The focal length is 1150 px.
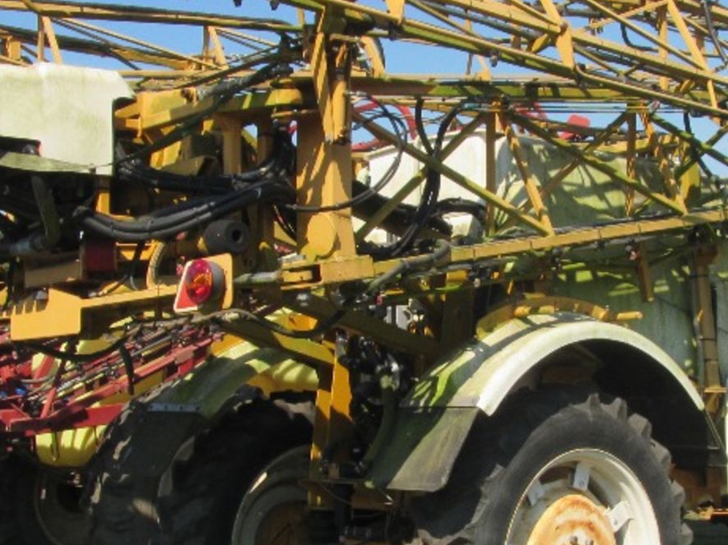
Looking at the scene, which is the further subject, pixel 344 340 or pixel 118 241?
pixel 344 340

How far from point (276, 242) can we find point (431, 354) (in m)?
1.06

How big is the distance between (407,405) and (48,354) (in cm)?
190

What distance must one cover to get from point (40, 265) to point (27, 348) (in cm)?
108

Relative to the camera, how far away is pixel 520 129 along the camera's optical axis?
6.51m

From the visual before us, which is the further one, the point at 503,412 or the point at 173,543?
the point at 173,543

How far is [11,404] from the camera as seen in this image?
815 centimetres

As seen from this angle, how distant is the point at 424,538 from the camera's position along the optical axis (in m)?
4.76

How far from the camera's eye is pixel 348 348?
6.17 m

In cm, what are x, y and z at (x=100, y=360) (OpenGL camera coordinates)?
(-186, -63, -847)

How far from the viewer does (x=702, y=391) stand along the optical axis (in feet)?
22.0

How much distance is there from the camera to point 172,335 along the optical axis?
7.93 metres

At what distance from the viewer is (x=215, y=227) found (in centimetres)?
478

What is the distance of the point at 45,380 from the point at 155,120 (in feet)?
13.5

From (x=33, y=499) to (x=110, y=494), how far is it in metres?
2.65

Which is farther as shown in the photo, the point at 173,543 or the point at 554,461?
the point at 173,543

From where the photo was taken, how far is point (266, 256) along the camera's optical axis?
523 centimetres

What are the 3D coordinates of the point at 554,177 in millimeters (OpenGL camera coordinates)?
(1066, 533, -6380)

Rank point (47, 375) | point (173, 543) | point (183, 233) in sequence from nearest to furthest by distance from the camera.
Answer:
point (183, 233) → point (173, 543) → point (47, 375)

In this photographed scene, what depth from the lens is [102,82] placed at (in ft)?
16.8

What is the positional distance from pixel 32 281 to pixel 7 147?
2.61 ft

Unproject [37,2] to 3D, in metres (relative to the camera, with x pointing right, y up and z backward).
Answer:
(-1.84, 1.54, -6.83)

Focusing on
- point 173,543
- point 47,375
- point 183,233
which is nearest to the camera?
point 183,233
